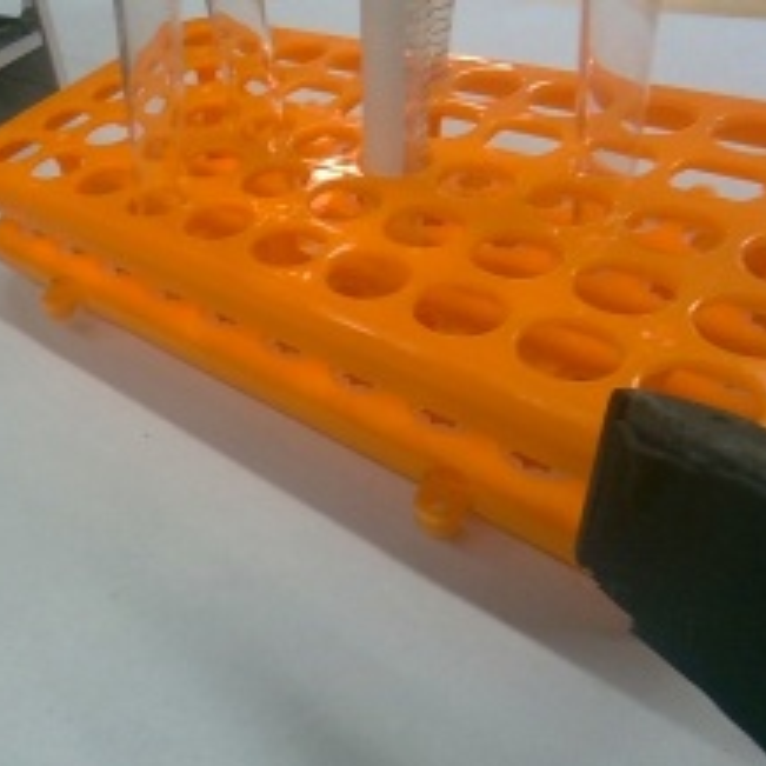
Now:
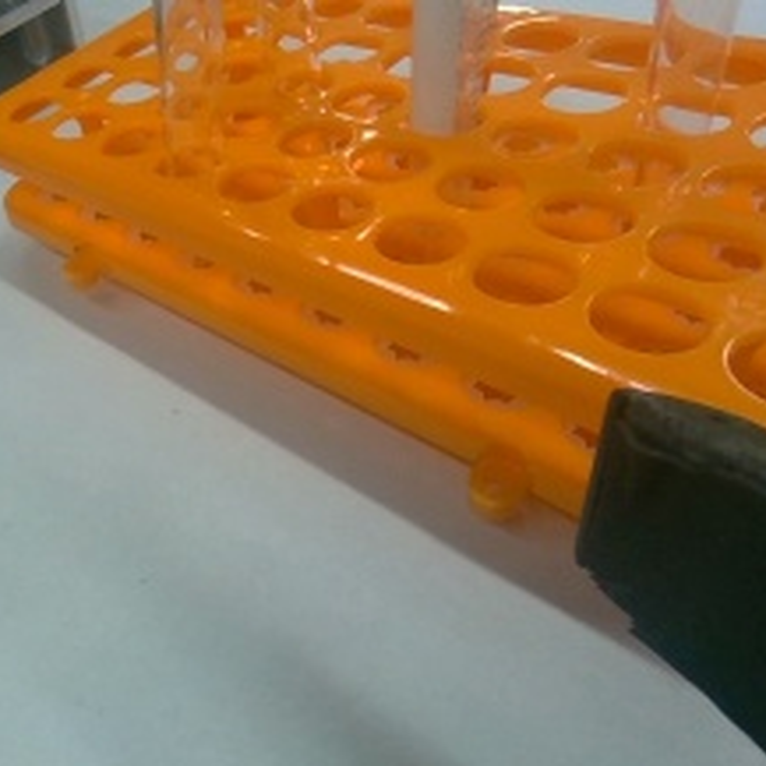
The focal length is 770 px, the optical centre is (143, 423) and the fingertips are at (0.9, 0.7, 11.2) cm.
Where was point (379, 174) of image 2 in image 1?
[337, 213]
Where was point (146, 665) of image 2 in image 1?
[115, 674]
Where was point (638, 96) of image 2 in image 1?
[571, 141]
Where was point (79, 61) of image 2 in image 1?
[59, 103]
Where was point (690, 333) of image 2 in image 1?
[604, 362]
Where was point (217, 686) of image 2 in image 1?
[181, 693]
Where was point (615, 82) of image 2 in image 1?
[552, 128]
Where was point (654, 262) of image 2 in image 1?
[578, 297]
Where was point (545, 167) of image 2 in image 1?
[484, 207]
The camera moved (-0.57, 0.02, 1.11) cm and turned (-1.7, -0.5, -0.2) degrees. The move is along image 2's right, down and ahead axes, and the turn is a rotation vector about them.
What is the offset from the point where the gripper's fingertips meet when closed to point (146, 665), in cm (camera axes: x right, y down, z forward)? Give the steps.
In image 1: (115, 674)
Lens distortion: small
Without the rotation = (115, 674) rotated by (1.7, 0.5, 0.2) degrees = (121, 649)
Shift in x = 121 - 146 = -25 px
Pixels from centre = 121 - 143 = -22 px
Depth = (focal length * move right - pixels from centre * move ahead) / shift = (770 * (-0.57) - (-22) * 1.11) / (-25) = (-438.9 - (-24.42)) / (-25) = -414.48 / (-25) = 16.6 cm
Right of the camera = (x - centre x) * depth / focal length = (146 - 143) * 16.6 / 770 = 0.1 cm
Down from the camera = (y - centre y) * depth / focal length = (665 - 423) * 16.6 / 770 = 5.2 cm
From the fingertips = (right, down, depth) - fingertips = (0.1, 5.2, 16.6) - (0.9, 0.7, 11.2) = (-0.8, 4.5, 5.4) cm
If I closed now, would that point be between the fingertips? no
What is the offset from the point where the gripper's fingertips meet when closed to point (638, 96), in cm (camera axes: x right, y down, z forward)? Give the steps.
In image 1: (571, 141)
Lens distortion: small
Without the rotation = (571, 141) rotated by (1.7, 0.5, 0.2) degrees = (586, 115)
Shift in x = 586 - 638 = -52 px
Pixels from centre = 586 - 143 = 443 px
Depth = (focal length * move right - pixels from centre * move ahead) / shift = (770 * (-0.57) - 443 * 1.11) / (-52) = (-438.9 - 491.73) / (-52) = -930.63 / (-52) = 17.9 cm
Right of the camera = (x - centre x) * depth / focal length = (638 - 143) * 17.9 / 770 = 11.5 cm
Down from the camera = (y - centre y) * depth / focal length = (96 - 423) * 17.9 / 770 = -7.6 cm
From the fingertips = (right, down, depth) - fingertips = (11.5, -7.6, 17.9) - (0.9, 0.7, 11.2) = (10.6, -8.3, 6.7) cm
If I closed now, would that point be between the fingertips? no
